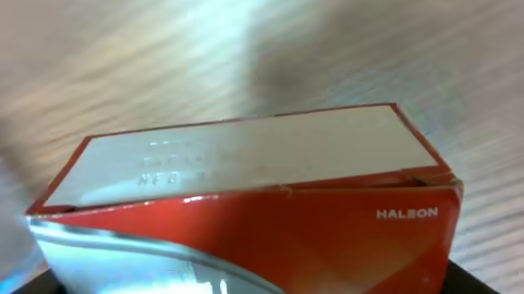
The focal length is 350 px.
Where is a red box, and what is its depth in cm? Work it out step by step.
Location: (268, 216)
Opposite edges: (29, 209), (459, 209)
Apparent span = 459 - 29 = 430 px
Real span: about 7.3 cm
Distance = focal length * real span / apparent span = 350 * 7.3 / 430 = 5.9 cm
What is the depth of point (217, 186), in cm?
6.0
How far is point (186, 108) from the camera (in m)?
0.193
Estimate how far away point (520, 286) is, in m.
0.210
